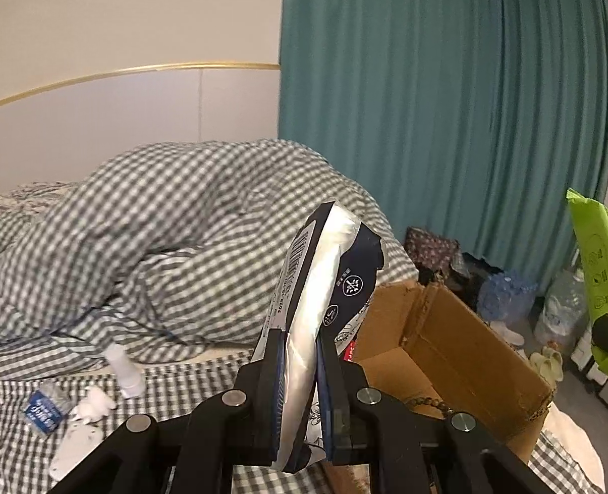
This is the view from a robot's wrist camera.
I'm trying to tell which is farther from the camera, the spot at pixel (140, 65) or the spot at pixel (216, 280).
spot at pixel (140, 65)

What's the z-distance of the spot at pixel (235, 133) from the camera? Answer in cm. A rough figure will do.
123

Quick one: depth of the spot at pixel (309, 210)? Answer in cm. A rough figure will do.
55

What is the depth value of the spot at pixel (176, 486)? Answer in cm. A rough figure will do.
4

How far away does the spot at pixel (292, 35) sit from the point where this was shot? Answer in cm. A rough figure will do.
115

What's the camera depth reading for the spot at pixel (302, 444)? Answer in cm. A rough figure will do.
10

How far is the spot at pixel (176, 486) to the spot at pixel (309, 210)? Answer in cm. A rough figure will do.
52

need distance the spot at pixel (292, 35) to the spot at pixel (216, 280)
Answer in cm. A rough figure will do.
121

